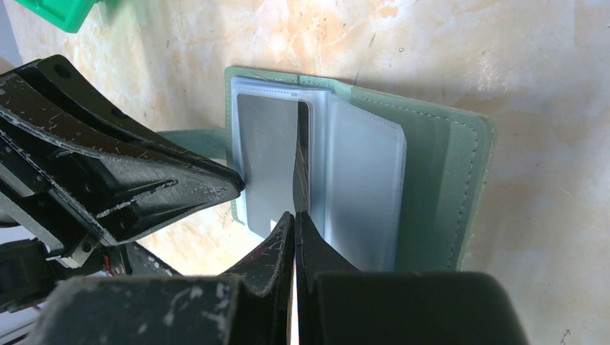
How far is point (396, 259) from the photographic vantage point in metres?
0.134

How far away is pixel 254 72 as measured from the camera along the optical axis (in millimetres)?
171

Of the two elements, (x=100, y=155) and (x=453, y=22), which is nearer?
(x=453, y=22)

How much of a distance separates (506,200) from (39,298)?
0.543m

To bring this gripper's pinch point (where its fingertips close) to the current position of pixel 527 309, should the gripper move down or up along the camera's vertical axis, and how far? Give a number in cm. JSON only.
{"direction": "down", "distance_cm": 2.9}

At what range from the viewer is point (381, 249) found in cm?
12.9

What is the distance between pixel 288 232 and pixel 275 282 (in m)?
0.046

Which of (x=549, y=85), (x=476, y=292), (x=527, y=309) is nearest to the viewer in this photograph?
(x=476, y=292)

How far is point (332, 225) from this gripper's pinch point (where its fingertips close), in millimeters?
18

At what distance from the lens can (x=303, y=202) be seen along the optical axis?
15.9 centimetres

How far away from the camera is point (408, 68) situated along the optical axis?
118mm

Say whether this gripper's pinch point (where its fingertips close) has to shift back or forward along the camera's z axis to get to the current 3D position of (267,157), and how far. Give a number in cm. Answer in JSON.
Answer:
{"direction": "forward", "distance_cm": 2.0}

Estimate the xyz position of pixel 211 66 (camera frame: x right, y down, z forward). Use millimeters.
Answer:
(-60, -69, 198)

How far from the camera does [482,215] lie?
0.114 meters

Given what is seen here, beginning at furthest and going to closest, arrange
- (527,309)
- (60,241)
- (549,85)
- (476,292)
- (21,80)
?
1. (60,241)
2. (21,80)
3. (527,309)
4. (549,85)
5. (476,292)

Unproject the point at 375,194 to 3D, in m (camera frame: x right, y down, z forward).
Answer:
(0.028, 0.008, 0.125)

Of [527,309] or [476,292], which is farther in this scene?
[527,309]

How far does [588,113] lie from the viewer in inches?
3.45

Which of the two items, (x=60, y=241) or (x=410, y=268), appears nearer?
(x=410, y=268)

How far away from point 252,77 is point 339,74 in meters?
0.054

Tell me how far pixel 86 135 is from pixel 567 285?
211 mm

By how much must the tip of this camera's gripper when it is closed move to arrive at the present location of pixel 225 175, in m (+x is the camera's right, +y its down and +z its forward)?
(-0.042, -0.020, 0.031)

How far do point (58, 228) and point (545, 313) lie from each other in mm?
227

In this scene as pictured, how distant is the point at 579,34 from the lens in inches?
3.33

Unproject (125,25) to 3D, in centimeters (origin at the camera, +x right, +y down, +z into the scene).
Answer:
(-15.5, -12.8, 26.4)

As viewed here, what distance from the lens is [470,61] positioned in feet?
0.339

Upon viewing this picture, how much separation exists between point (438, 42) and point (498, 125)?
0.116 feet
